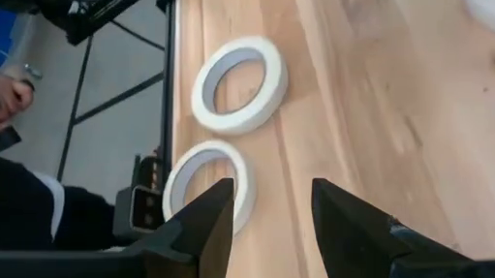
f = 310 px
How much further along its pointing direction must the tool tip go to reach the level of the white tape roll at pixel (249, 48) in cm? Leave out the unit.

26.0

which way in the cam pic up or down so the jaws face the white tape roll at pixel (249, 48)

up

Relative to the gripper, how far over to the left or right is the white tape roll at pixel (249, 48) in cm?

0.3 left

